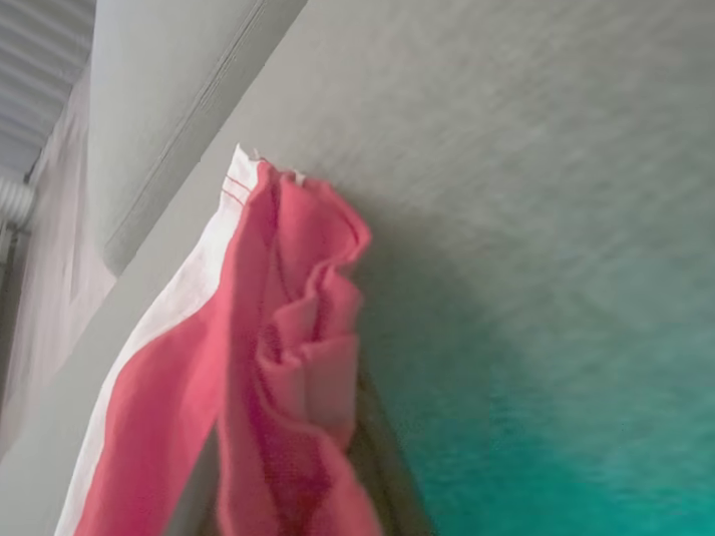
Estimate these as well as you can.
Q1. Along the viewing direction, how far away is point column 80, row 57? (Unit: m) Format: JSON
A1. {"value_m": 3.21}

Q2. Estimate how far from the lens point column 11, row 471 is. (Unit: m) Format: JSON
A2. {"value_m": 0.38}

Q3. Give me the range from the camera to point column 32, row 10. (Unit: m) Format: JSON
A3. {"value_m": 2.93}

